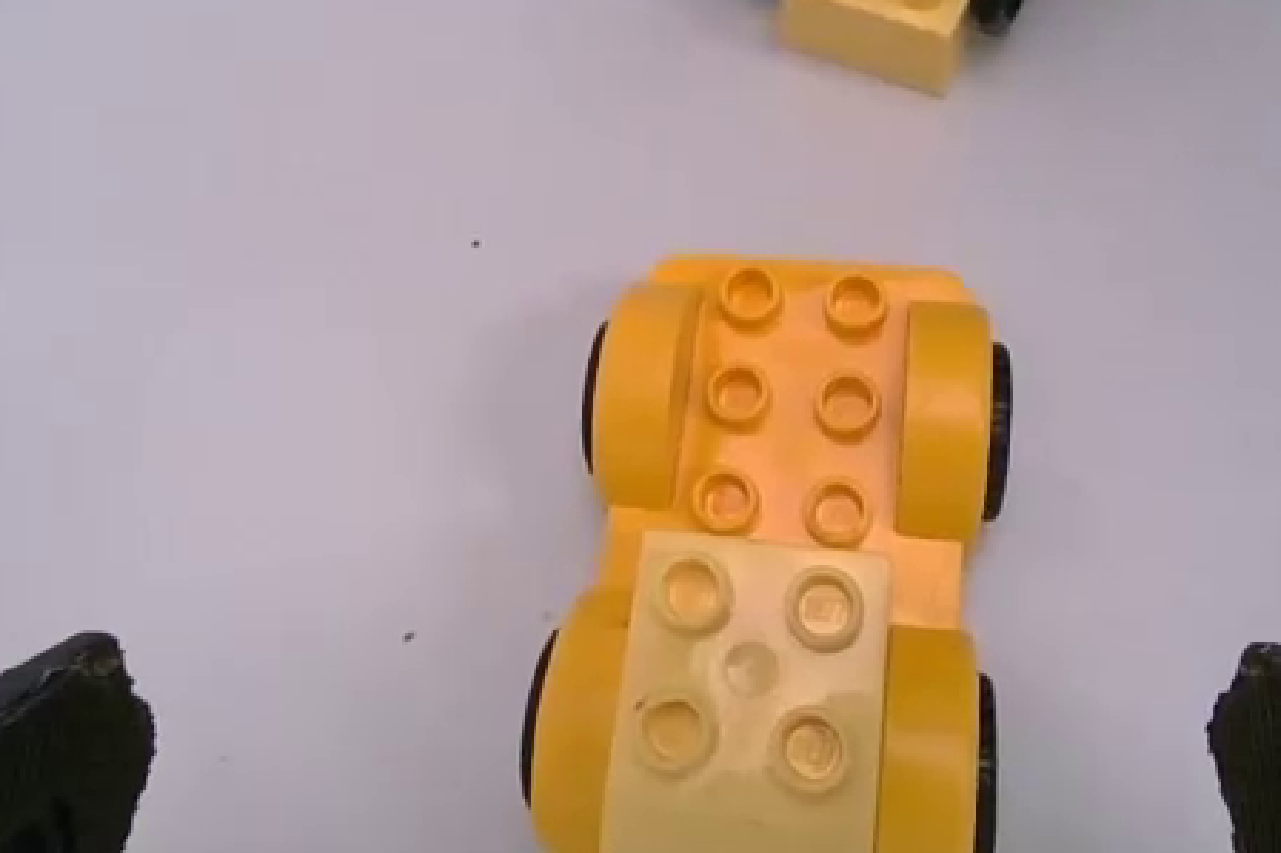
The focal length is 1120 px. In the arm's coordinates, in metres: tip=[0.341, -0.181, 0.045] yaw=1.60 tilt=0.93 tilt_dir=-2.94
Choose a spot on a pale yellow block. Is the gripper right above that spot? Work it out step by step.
Pale yellow block: pixel (743, 774)
Where the gripper would land: (750, 739)
Error right in the picture ≈ -0.001 m
Error up in the picture ≈ -0.004 m
Picture right, in the arm's axes = (cos(yaw), sin(yaw)) = (cos(1.60), sin(1.60)) = (-0.029, 1.000)
Picture up, in the arm's axes = (-sin(yaw), cos(yaw)) = (-1.000, -0.029)
Move = error right × picture right + error up × picture up = -0.001 × (-0.029, 1.000) + (-0.004) × (-1.000, -0.029) = (0.004, -0.001) m
Target = tip + move = (0.341, -0.181) + (0.004, -0.001) = (0.345, -0.182) m
Length of the move = √(0.004² + (-0.001)²) = 0.004 m
Lined up (within 0.02 m)? 0.004 < 0.02, so yes
